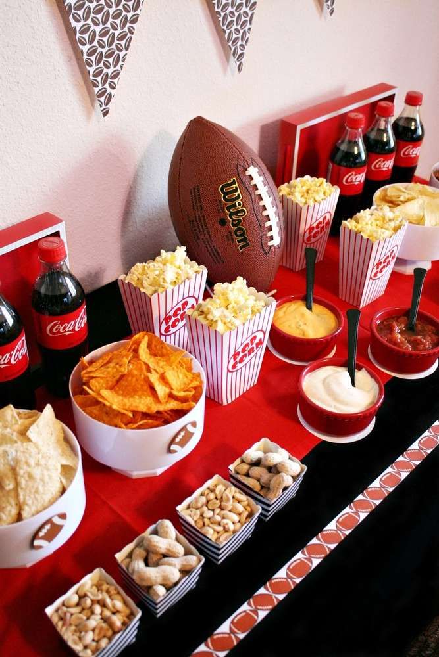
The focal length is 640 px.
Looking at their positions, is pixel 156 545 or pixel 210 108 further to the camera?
pixel 210 108

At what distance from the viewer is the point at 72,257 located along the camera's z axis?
1415 mm

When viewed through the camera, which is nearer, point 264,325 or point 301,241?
point 264,325

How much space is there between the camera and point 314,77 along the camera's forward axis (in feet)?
5.93

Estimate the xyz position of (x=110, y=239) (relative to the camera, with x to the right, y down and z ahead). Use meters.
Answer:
(-0.25, -0.21, 1.48)

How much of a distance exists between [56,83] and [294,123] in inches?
27.0

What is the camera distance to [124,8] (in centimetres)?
122

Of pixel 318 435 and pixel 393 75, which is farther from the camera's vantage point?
pixel 393 75

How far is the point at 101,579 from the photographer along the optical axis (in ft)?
2.90

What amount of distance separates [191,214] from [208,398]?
1.29 ft

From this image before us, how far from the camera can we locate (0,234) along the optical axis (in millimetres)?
1180

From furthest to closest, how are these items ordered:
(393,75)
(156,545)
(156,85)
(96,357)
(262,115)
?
1. (393,75)
2. (262,115)
3. (156,85)
4. (96,357)
5. (156,545)

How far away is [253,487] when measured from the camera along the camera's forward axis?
3.35 ft

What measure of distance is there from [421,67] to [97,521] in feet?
6.47

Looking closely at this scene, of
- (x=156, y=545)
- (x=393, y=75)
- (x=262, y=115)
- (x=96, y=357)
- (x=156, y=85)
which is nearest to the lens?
(x=156, y=545)

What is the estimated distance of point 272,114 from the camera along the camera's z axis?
5.71 ft

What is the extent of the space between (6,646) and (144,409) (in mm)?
381

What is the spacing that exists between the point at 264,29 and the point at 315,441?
1027mm

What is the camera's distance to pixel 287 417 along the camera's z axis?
1231mm

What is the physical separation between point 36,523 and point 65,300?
406 mm

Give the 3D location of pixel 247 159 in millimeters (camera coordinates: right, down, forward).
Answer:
(59, -356, 1335)

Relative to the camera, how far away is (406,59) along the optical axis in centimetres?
215

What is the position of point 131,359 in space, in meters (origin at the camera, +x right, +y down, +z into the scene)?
(-0.15, 0.05, 1.10)
